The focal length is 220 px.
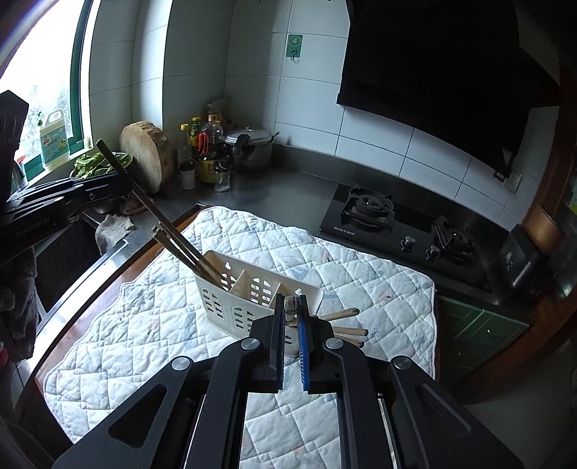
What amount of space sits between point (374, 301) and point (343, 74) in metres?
0.860

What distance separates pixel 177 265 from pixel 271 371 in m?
0.502

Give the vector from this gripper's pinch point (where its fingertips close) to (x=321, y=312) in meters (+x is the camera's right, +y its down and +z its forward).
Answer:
(0.071, 0.104, 0.320)

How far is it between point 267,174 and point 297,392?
0.914m

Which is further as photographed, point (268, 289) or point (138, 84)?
point (138, 84)

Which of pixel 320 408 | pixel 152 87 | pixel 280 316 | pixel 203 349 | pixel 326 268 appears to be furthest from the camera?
pixel 152 87

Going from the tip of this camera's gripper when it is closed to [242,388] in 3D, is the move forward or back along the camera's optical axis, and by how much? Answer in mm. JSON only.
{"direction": "back", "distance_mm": 68}

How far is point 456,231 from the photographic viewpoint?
761mm

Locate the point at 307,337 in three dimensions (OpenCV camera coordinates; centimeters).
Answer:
(0.8, 3.7, 8.4)

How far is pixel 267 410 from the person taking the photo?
286mm

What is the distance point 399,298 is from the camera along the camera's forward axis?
1.643 feet

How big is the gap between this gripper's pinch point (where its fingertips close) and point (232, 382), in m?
0.072

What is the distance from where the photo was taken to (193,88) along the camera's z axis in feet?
2.505

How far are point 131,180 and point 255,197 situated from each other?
70.0 centimetres

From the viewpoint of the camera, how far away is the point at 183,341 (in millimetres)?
357

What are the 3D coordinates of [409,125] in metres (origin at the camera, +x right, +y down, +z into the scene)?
(0.513, -0.506, 0.729)

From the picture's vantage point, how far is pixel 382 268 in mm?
571

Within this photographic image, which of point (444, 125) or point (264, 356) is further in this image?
point (444, 125)

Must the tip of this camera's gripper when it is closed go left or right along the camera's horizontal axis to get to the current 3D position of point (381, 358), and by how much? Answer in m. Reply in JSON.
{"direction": "right", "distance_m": 0.185}

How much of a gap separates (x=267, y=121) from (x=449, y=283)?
3.555ft

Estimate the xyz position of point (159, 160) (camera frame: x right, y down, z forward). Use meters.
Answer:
(-0.430, -0.288, 0.620)

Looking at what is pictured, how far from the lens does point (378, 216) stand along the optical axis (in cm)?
79.3

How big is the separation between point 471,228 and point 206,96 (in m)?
1.524

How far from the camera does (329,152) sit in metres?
1.005

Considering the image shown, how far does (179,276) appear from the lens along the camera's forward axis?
0.474m

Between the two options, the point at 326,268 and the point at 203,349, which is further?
the point at 326,268

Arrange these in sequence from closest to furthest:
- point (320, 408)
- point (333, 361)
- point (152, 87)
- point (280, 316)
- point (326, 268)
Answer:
point (333, 361) → point (280, 316) → point (320, 408) → point (326, 268) → point (152, 87)
